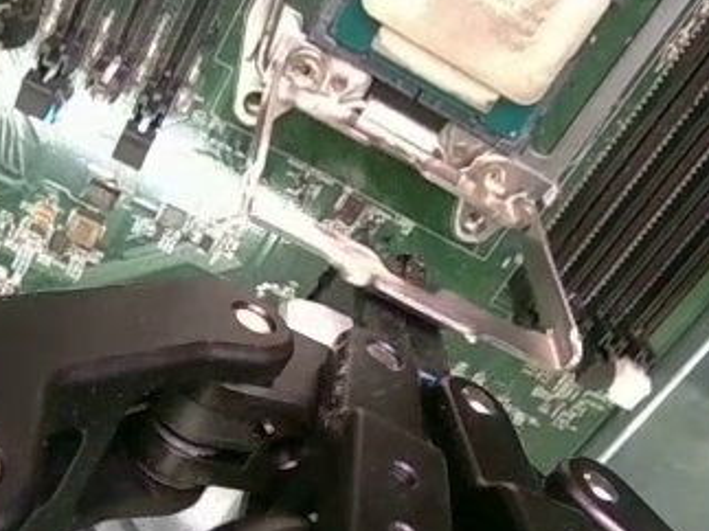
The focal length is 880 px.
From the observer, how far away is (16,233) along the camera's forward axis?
19.8 centimetres

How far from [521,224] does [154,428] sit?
0.391ft

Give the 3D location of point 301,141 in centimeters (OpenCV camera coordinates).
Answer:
(-1.2, -2.6, 19.2)

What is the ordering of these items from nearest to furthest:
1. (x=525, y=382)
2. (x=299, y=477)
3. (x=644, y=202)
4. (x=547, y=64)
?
(x=299, y=477), (x=547, y=64), (x=644, y=202), (x=525, y=382)

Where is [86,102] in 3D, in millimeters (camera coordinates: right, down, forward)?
(-52, -32, 171)

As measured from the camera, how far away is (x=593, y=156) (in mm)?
195

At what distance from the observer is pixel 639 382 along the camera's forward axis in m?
0.203

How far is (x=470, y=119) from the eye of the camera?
0.612 feet

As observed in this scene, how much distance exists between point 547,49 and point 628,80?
22mm

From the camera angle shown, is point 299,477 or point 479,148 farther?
point 479,148

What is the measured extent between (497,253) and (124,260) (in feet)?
0.285

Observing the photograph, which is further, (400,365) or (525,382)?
(525,382)

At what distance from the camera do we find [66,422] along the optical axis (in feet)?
0.283

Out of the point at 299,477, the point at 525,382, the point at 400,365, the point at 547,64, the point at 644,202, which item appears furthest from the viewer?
the point at 525,382

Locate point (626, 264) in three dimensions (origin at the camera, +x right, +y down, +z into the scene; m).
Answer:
(0.063, 0.000, 0.207)

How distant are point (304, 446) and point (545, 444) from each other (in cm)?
13.4

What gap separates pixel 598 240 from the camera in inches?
8.03

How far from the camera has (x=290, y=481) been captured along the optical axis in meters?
0.104

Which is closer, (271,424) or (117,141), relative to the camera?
(271,424)

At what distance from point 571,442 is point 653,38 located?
10.5cm

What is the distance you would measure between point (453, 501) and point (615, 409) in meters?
0.131

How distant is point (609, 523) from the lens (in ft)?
0.361

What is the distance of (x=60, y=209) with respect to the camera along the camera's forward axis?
0.642 feet
